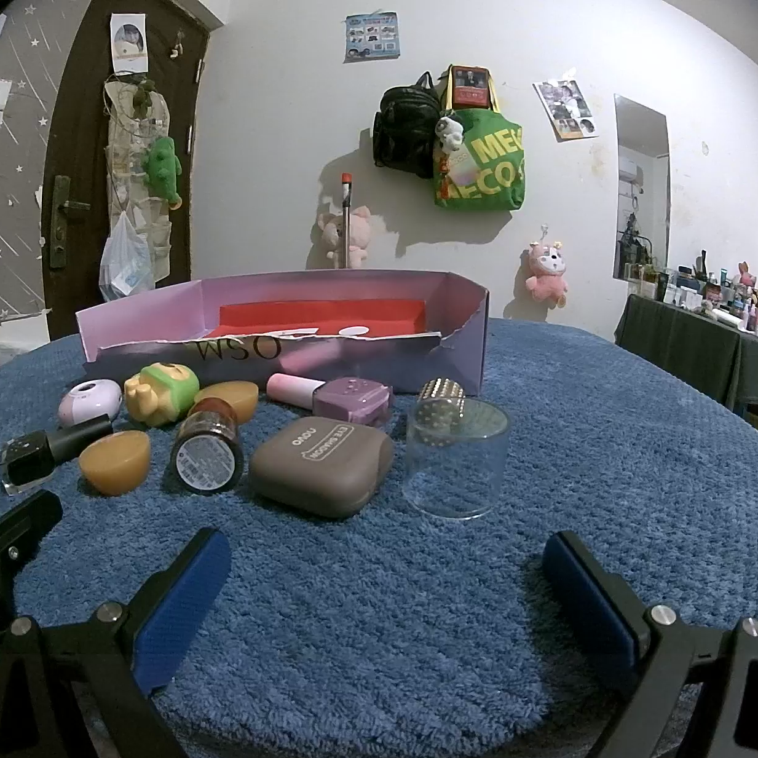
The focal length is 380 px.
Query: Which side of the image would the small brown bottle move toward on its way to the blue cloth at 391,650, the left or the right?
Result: right
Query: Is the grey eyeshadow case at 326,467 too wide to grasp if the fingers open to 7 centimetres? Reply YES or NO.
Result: NO.
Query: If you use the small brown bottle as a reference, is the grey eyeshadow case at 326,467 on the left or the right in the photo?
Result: right
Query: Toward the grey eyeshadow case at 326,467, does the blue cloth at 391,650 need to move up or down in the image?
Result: up
